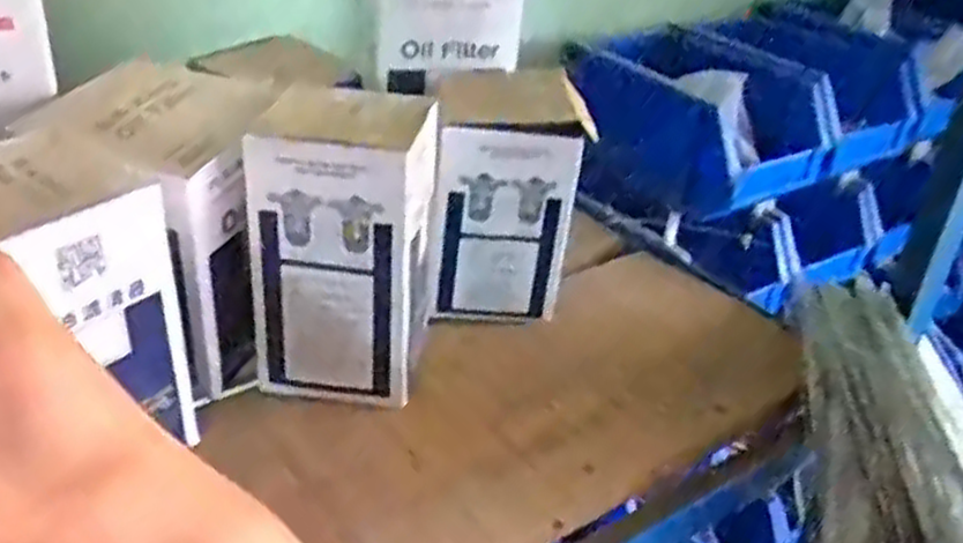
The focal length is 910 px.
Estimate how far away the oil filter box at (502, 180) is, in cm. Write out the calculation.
Endpoints: (520, 69), (510, 323)
Physical span ~ 16.6 cm
Apparent span = sqrt((520 - 510)**2 + (323 - 69)**2) = 254 px
Distance = focal length * physical span / apparent span = 910 * 16.6 / 254 = 59.5 cm
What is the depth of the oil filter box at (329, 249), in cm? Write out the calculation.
Endpoints: (343, 88), (319, 398)
Physical span ~ 17.6 cm
Apparent span = sqrt((343 - 319)**2 + (398 - 88)**2) = 311 px
Distance = focal length * physical span / apparent span = 910 * 17.6 / 311 = 51.5 cm
